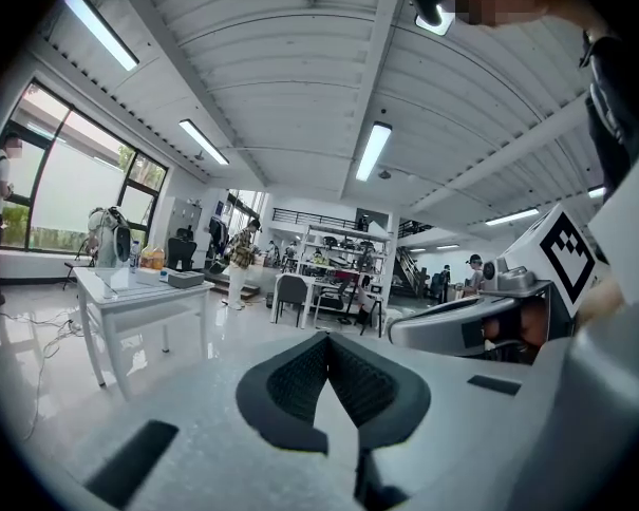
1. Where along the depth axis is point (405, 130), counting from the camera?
1.57m.
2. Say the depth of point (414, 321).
0.12m.
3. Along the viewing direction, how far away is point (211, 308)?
2.33m.
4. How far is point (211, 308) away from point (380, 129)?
3.43m.
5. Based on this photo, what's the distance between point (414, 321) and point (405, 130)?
2.42m.
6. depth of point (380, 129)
1.31m.
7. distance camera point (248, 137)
2.22m.
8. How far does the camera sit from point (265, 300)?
3.52m.
